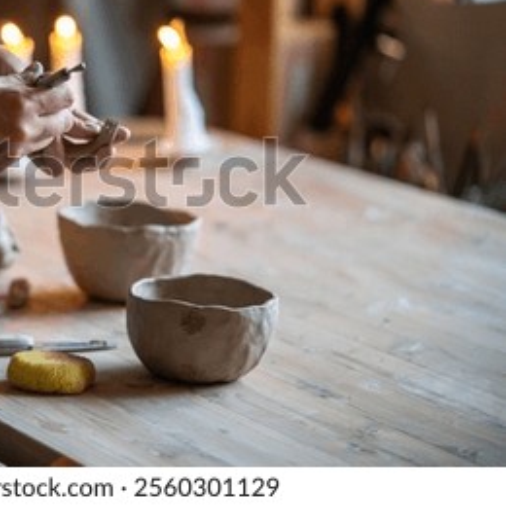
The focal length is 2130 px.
Okay, and how long is the yellow sponge? [metres]
=> around 0.07 m
How long is the lit candle at (180, 92) physically? [metres]
=> around 0.16 m
Tell me if the lit candle at (180, 92) is wider than 0.06 m.
=> no
Could you tell me the width of the clay bowl at (199, 325)? [metres]
=> around 0.11 m
whats closer to the camera the lit candle at (180, 92) or the yellow sponge
=> the yellow sponge
